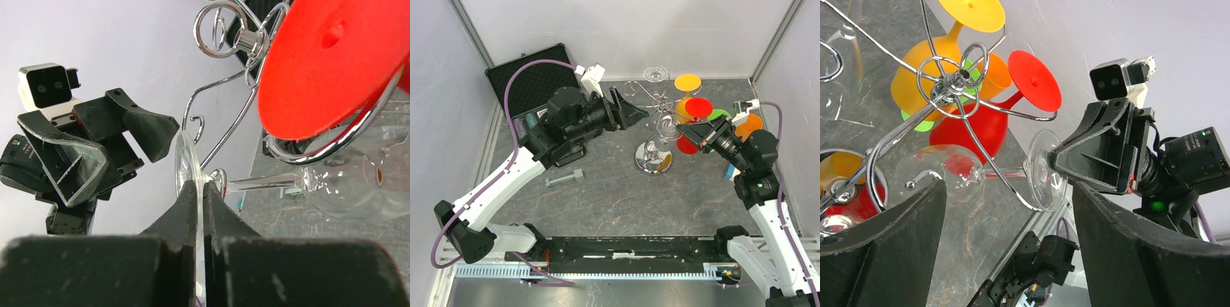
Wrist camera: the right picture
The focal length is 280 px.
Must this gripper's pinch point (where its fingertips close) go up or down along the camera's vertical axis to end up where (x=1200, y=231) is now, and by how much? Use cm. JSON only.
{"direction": "down", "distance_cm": 8.7}

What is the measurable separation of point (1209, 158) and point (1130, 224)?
274 millimetres

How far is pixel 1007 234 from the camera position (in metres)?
0.639

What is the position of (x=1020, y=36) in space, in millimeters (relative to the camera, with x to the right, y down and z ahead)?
(-12, -299, 708)

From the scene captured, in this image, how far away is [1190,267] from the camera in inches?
2.10

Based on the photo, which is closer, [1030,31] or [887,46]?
[887,46]

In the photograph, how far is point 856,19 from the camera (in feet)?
1.804

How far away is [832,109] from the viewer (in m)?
0.451

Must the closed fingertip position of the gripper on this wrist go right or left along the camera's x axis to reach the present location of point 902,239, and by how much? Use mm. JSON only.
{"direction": "left", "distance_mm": 31}

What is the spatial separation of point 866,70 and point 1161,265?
605mm

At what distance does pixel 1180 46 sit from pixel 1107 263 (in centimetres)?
61.4

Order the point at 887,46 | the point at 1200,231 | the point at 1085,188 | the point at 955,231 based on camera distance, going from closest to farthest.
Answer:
the point at 1085,188
the point at 1200,231
the point at 955,231
the point at 887,46

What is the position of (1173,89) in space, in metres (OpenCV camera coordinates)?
(0.324, -0.140, 0.613)

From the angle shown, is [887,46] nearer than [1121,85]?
No

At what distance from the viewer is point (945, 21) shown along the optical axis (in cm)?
75.8

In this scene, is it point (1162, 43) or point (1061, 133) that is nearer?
point (1162, 43)

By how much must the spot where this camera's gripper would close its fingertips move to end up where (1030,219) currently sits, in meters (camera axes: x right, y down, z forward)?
(0.019, 0.152, 0.564)

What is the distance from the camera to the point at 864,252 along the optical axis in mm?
65

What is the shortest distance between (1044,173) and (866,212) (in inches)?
12.98

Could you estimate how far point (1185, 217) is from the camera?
0.358 m

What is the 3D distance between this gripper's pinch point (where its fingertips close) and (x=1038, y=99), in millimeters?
153

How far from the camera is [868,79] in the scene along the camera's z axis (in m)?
0.522

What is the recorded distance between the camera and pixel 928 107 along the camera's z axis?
222 mm

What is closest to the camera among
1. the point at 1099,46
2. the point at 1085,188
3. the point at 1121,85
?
the point at 1085,188

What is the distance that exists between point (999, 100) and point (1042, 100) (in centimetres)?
55.5

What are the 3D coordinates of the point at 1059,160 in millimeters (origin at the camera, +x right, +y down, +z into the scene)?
(30, 6, 241)

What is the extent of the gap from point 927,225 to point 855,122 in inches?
17.78
